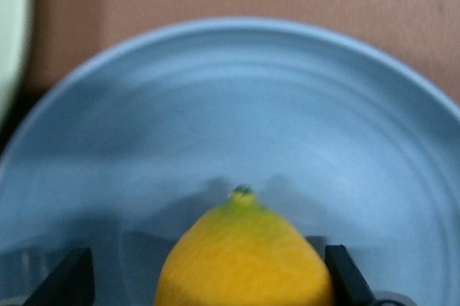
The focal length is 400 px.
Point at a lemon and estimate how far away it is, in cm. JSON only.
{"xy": [246, 284], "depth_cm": 11.1}
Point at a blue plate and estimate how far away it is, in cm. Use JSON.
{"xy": [194, 110], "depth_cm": 14.8}
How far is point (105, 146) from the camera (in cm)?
15.1
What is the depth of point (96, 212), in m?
0.157
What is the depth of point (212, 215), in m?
0.135
